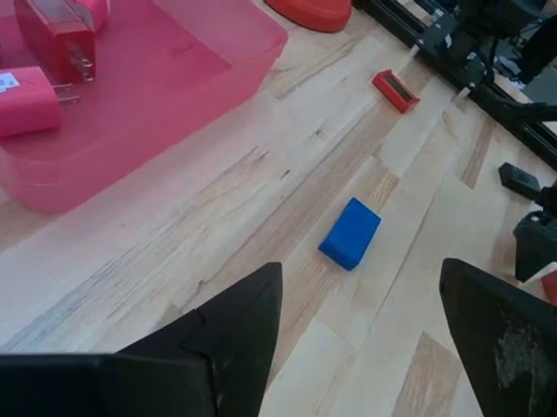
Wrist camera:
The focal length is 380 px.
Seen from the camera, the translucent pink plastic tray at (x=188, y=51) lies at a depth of 38.1 cm.
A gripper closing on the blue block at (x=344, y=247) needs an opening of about 3.4 cm.
